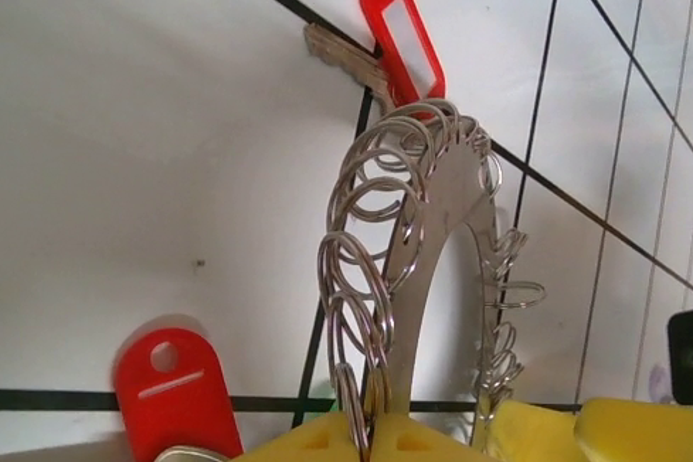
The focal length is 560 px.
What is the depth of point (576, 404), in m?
0.297
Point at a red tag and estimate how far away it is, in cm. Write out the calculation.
Pixel: (169, 380)
Edge pixels: (155, 330), (185, 444)
Apparent span = sqrt((185 - 155)^2 + (444 - 330)^2) = 118 px
Real span ≈ 2.6 cm
Distance from the camera = focal length * real span / apparent span = 560 * 2.6 / 118 = 12.3 cm
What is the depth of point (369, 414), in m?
0.089
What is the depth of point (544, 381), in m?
0.266
